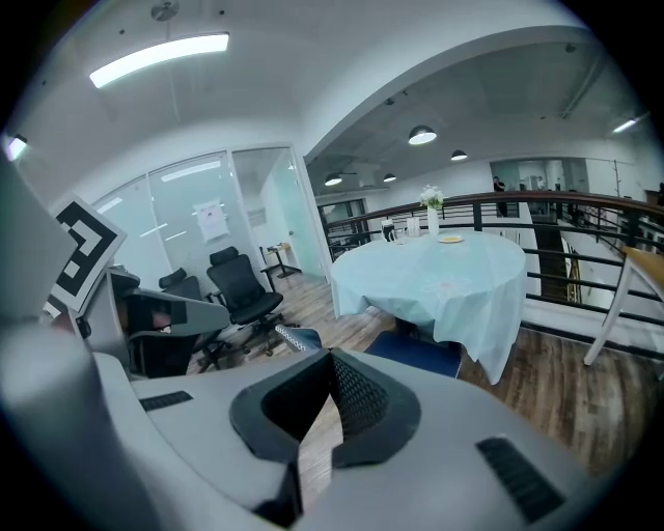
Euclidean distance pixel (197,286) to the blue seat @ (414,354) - 2.05 m
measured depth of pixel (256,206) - 4.11 m
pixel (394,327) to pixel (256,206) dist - 4.59 m
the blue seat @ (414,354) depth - 0.55 m
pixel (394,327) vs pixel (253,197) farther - pixel (253,197)
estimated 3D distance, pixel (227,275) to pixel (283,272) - 2.43 m
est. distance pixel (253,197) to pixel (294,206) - 2.39 m
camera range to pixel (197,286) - 1.43 m
